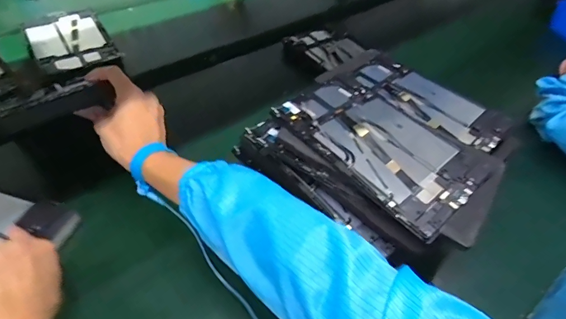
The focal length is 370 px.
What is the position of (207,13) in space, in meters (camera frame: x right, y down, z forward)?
(-0.254, -0.491, 1.255)

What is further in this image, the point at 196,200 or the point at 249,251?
the point at 196,200

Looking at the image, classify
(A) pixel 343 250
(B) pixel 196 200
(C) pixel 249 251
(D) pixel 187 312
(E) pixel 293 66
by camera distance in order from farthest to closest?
1. (E) pixel 293 66
2. (D) pixel 187 312
3. (B) pixel 196 200
4. (C) pixel 249 251
5. (A) pixel 343 250

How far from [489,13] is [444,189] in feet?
2.74

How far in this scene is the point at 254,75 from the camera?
85.2 cm

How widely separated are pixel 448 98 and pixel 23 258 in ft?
1.93

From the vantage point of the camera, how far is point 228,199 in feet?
1.18

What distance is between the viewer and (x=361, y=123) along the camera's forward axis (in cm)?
47.7

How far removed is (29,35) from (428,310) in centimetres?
89.8

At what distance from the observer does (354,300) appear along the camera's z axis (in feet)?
0.89

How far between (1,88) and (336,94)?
612 mm

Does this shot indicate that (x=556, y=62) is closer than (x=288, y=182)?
No

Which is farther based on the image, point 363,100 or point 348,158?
point 363,100

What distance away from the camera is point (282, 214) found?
0.33 meters

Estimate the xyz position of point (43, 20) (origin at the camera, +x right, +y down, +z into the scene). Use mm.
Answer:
(-524, -303, 817)

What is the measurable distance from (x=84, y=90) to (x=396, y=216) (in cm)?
41.6

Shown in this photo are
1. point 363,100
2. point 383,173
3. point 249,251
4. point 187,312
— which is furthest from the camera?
point 187,312

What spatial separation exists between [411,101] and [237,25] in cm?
92.5

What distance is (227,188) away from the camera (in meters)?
0.37

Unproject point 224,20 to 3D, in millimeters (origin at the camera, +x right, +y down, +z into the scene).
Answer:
(-204, -483, 1298)

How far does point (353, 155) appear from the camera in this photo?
43.7 cm

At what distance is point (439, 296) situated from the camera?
27.2 cm

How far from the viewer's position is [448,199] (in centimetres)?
40.5
